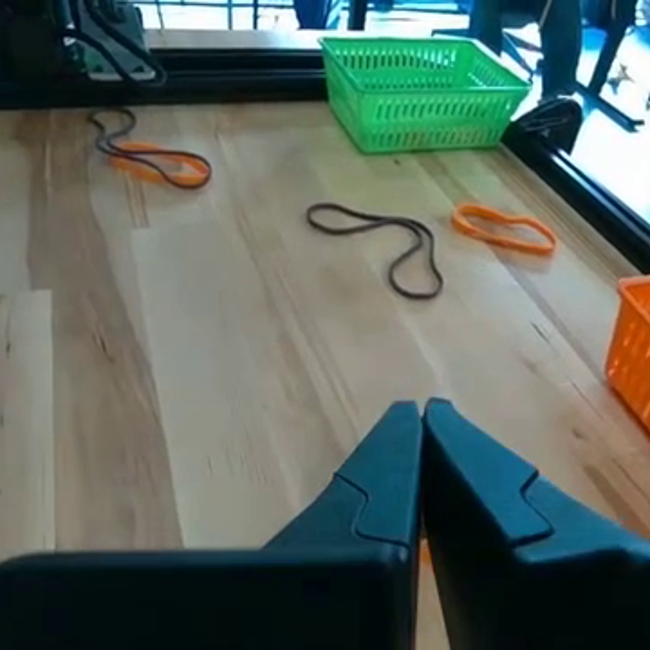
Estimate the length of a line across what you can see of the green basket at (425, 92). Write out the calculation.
Actual span ≈ 16.0 cm
Edge pixels: (329, 95), (526, 95)
Span in pixels = 526 - 329 = 197 px
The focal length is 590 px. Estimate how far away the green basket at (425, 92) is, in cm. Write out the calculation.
Depth = focal length · actual span / span in pixels = 590 · 16.0 / 197 = 47.9 cm
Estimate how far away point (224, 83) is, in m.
0.493
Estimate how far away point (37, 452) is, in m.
0.240
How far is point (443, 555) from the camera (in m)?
0.084
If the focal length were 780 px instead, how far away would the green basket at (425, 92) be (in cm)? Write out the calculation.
Depth = focal length · actual span / span in pixels = 780 · 16.0 / 197 = 63.4 cm
